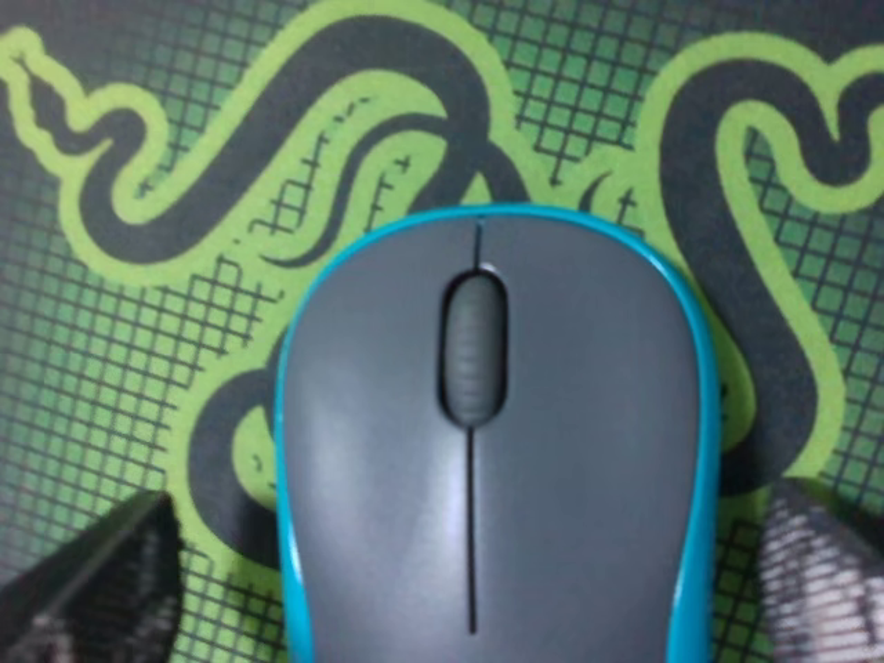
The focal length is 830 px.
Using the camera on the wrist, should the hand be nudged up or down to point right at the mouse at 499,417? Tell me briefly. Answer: Move up in the image.
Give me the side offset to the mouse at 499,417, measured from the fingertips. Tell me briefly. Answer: 0.3 centimetres right, more or less.
